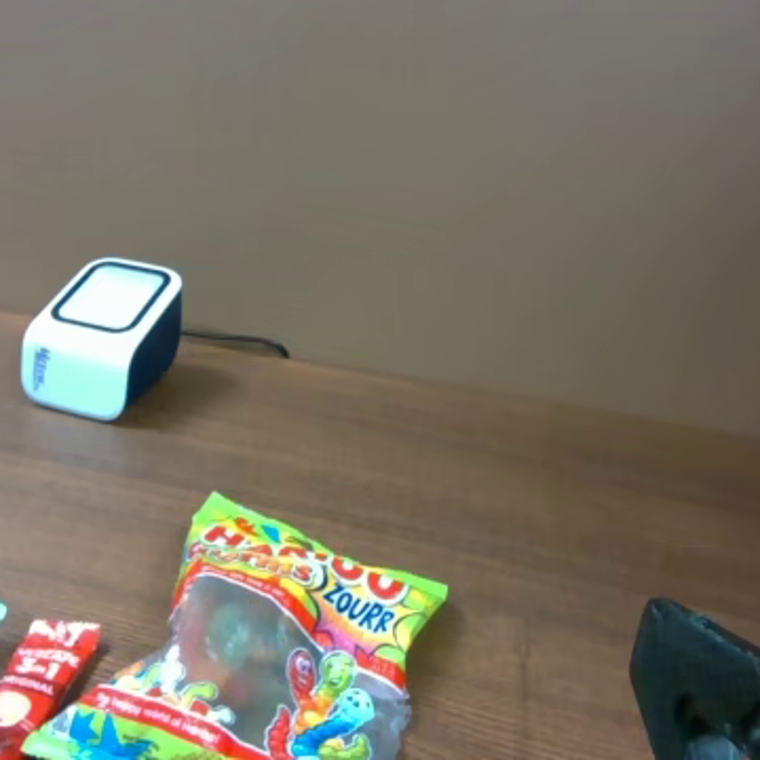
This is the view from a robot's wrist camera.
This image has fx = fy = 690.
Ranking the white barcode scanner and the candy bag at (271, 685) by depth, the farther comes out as the white barcode scanner.
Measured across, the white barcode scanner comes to 109 millimetres.
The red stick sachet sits 306 millimetres from the camera.
